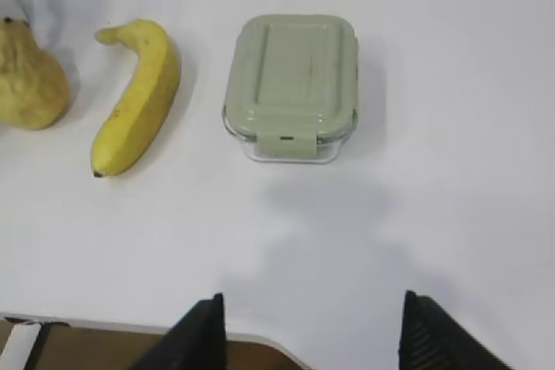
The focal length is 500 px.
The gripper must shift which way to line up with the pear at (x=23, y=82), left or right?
left
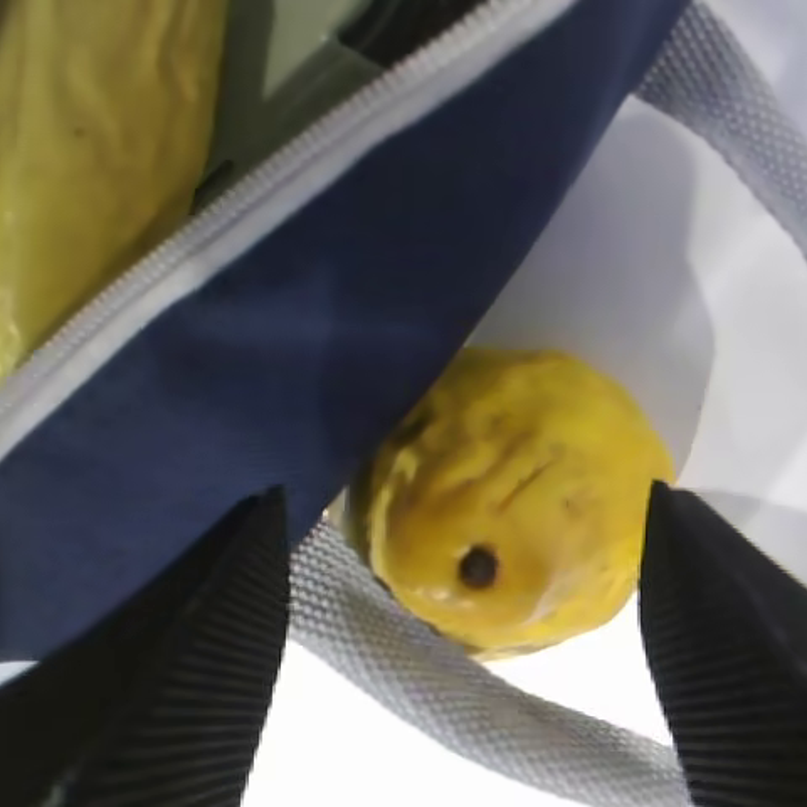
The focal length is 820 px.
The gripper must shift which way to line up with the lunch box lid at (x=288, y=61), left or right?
left
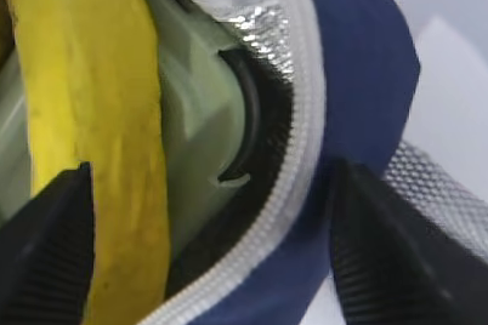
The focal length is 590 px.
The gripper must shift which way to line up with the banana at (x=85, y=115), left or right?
left
